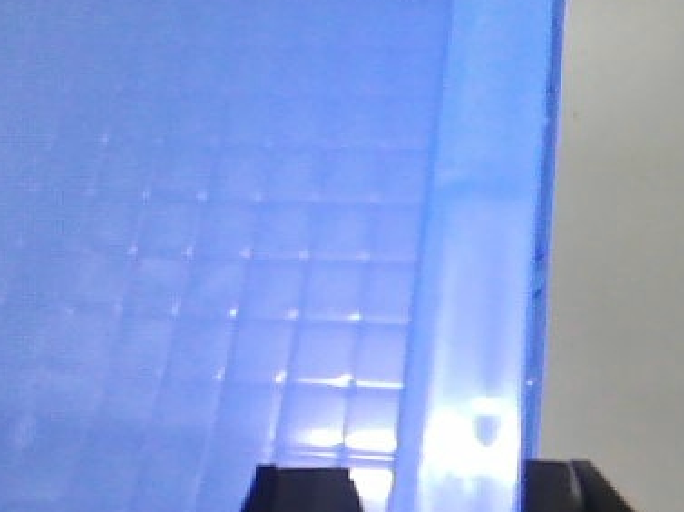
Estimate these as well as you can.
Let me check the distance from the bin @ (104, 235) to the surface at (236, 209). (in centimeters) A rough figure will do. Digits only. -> 5
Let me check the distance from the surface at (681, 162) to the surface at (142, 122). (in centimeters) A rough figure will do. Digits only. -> 111
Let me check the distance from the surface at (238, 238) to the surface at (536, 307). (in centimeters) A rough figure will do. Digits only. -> 15
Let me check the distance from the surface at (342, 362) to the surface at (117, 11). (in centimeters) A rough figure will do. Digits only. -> 17
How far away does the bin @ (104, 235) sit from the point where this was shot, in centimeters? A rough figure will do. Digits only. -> 31
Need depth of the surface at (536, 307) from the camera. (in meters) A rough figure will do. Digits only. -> 0.16
